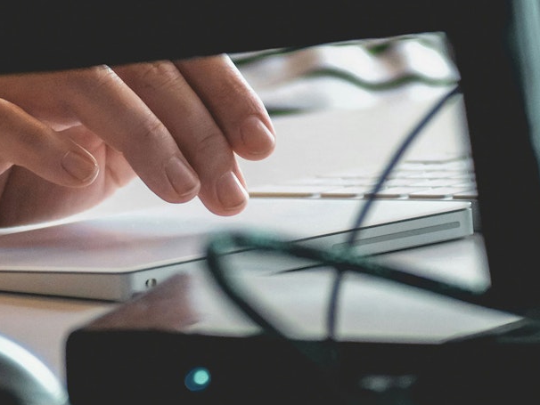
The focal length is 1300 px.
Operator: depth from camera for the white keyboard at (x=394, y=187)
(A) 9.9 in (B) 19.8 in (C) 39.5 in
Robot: B
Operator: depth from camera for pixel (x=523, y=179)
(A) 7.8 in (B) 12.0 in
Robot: B
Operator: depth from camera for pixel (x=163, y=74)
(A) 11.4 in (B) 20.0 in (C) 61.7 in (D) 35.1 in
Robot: B
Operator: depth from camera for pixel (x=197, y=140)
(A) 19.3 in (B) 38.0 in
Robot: A
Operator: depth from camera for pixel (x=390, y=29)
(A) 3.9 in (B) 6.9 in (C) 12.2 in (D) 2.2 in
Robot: C
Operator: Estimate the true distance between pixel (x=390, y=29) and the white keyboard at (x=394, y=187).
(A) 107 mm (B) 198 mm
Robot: B
